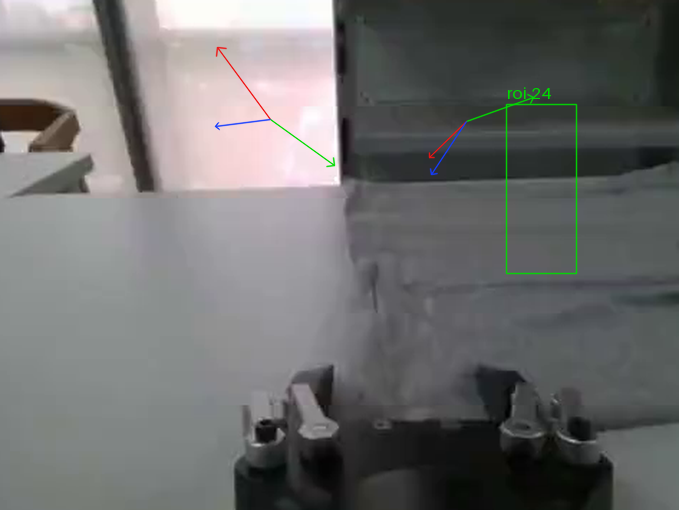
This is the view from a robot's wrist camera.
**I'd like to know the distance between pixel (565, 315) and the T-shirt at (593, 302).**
About 2.8cm.

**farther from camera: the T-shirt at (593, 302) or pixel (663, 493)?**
Farther: the T-shirt at (593, 302)

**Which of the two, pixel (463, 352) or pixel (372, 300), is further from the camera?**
Probably pixel (372, 300).

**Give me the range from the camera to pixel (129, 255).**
Pixel (129, 255) sits about 38.1cm away.

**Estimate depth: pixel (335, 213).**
Its depth is about 44.4cm.

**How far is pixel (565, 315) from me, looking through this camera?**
Depth: 27.4cm.

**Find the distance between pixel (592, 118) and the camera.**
Roughly 113.0cm.

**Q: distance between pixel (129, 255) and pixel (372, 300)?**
It comes to 20.2cm.

